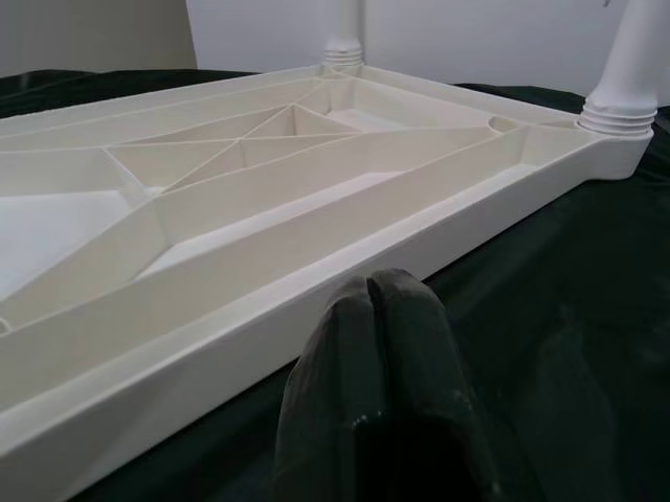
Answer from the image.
What's the 3D distance the spot at (x=147, y=389) to the spot at (x=544, y=392)?
Answer:
14.2 cm.
What's the 3D distance the spot at (x=537, y=335) to the spot at (x=478, y=263)?
Answer:
4.7 cm.
What's the 3D distance the spot at (x=533, y=222) to the spot at (x=248, y=203)?
Answer:
17.0 cm.
Compared with the spot at (x=147, y=389), is the spot at (x=622, y=132) farther from the camera? (yes/no)
Answer:
Yes.
Give the depth of the spot at (x=544, y=392) relative to the camera.
Answer:
16.1 cm.
What distance separates the spot at (x=533, y=222) from the camera?
Answer:
25.5 cm.
The spot at (x=478, y=263) is how far from the camera?
Answer:
21.8 cm.
Which lies at the greater depth: the spot at (x=537, y=335) or the spot at (x=248, y=203)?
Answer:
The spot at (x=248, y=203).
